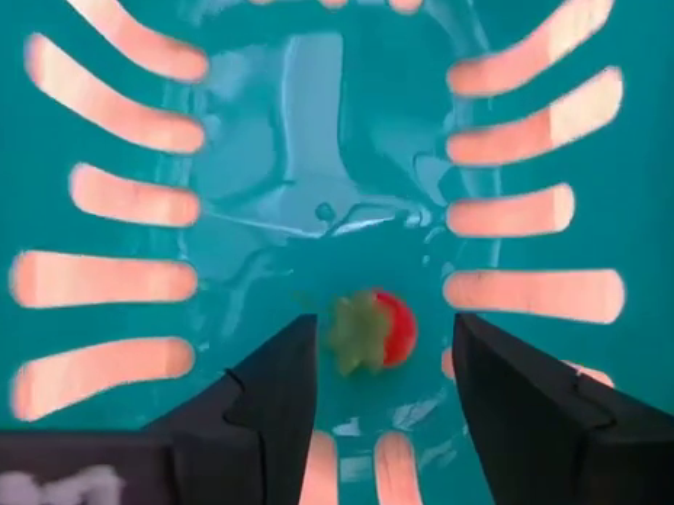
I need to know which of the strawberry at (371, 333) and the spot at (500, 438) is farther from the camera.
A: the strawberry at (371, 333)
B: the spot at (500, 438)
A: the strawberry at (371, 333)
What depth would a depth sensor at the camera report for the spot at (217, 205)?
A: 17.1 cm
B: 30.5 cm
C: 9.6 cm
A: 17.1 cm
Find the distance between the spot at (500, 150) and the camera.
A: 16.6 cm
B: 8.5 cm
A: 16.6 cm
